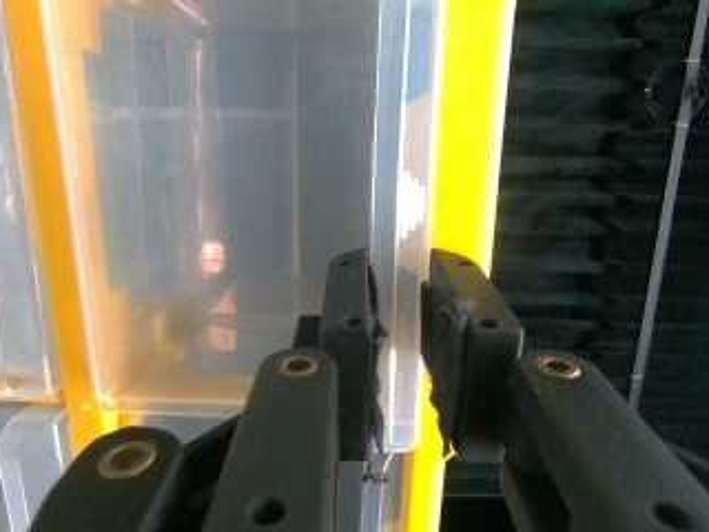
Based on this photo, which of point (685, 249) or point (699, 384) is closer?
point (685, 249)

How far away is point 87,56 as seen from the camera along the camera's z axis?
119mm

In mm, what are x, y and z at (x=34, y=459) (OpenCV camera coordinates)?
(-88, 54, 132)

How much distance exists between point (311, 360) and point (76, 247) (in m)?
0.083

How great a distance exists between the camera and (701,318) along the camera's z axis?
2.048 metres

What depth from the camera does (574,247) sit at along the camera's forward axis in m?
1.982

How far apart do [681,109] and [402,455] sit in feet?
7.185

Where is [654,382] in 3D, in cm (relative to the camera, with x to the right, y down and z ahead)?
(132.4, 51.4, 212.1)

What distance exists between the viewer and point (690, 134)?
6.111 ft

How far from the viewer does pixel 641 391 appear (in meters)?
2.134

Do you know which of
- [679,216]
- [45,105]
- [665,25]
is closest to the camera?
[45,105]

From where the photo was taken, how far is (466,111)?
10.7cm

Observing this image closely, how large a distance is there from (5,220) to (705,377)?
2636 mm

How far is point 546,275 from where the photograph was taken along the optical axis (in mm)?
2003

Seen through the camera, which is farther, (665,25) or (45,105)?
(665,25)

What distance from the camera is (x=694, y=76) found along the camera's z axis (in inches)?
70.06

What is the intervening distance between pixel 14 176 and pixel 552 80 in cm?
203.8

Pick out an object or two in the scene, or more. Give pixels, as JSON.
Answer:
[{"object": "drawer lip", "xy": [399, 222]}]
